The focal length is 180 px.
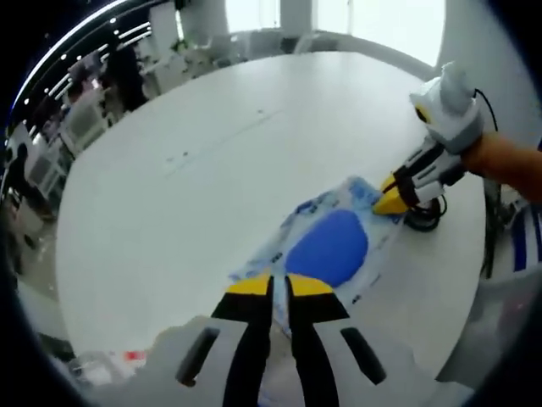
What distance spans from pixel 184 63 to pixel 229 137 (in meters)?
2.869

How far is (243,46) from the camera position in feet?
5.517

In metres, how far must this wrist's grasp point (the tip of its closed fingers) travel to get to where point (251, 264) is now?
0.072

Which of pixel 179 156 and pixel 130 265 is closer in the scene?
pixel 130 265

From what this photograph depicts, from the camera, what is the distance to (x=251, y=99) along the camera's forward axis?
443 millimetres

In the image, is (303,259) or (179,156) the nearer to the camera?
(303,259)

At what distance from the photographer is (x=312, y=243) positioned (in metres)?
0.202

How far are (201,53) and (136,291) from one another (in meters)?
3.169

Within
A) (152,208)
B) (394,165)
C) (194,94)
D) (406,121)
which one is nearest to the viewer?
(152,208)

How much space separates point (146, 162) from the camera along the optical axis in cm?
31.6

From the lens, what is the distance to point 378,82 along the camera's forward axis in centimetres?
60.4

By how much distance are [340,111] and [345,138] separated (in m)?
0.124

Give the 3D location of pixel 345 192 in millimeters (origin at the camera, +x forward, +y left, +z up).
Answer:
(242, -94, 10)

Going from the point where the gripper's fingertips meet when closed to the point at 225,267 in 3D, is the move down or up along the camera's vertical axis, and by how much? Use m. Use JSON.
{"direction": "down", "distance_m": 0.031}

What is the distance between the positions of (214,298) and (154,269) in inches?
3.92

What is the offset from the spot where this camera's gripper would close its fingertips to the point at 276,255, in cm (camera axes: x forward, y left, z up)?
(7.2, 0.0, -1.3)

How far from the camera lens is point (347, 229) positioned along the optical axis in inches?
8.22

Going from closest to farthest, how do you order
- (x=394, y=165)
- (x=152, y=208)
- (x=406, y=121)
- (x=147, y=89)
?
(x=152, y=208) < (x=394, y=165) < (x=406, y=121) < (x=147, y=89)

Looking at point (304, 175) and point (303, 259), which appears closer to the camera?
point (303, 259)

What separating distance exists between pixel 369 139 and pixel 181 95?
2.185ft

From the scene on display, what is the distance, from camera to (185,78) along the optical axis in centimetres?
206.7

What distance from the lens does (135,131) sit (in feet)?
1.377

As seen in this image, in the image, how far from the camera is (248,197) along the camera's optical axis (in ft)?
0.835

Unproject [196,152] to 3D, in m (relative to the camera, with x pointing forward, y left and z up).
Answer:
(0.319, 0.161, 0.092)

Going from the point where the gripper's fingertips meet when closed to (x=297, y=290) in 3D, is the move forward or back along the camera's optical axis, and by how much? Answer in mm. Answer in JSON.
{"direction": "back", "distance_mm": 40}

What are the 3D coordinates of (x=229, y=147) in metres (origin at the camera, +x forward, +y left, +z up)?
(0.320, 0.092, 0.096)

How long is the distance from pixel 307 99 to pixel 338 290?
1.502 feet
